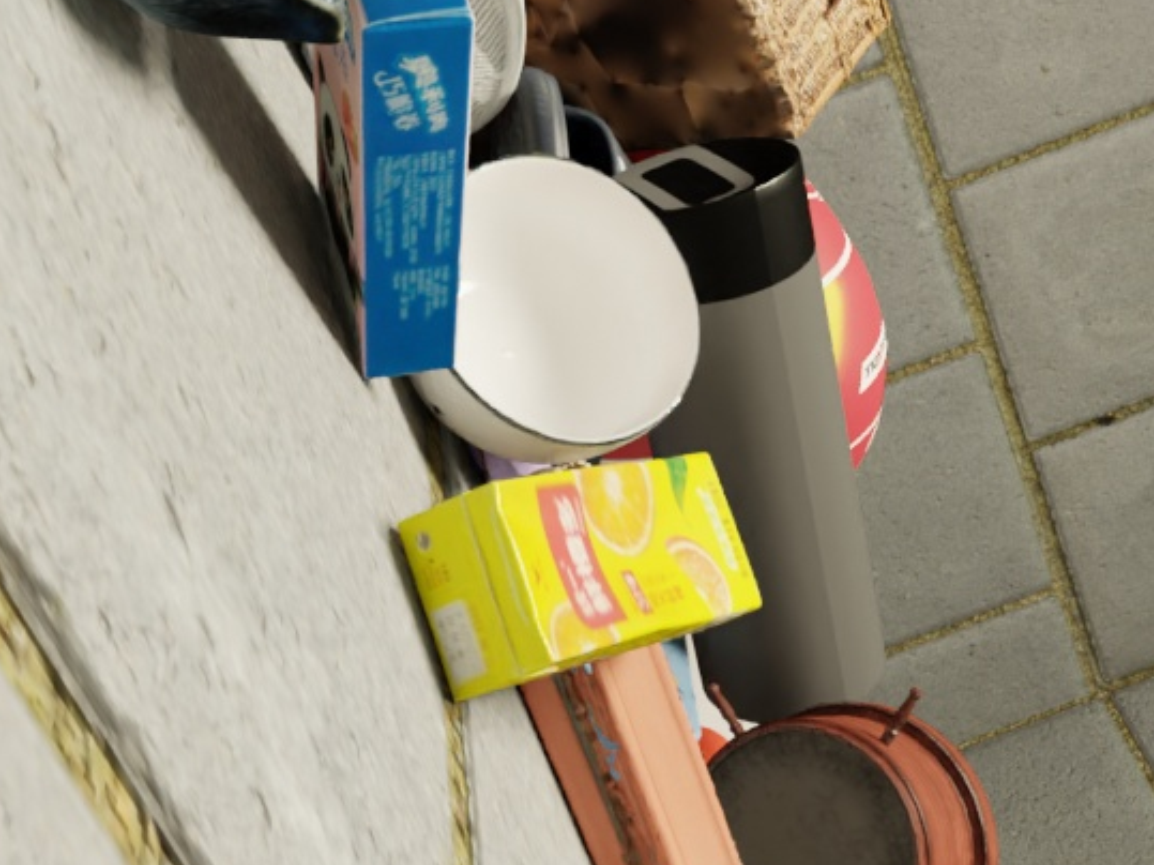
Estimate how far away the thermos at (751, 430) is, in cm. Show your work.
Edges: (699, 145), (795, 711)
Real size across the view ≈ 23.9 cm
Apparent size = √((795 − 699)² + (711 − 145)²) = 574 px
Focal length ≈ 1960 px
Distance from the camera = focal length × real size / apparent size = 1960 × 23.9 / 574 = 81.6 cm
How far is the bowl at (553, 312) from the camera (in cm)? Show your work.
Edges: (550, 157), (550, 466)
Real size across the view ≈ 11.3 cm
Apparent size = 466 − 157 = 309 px
Distance from the camera = focal length × real size / apparent size = 1960 × 11.3 / 309 = 71.7 cm
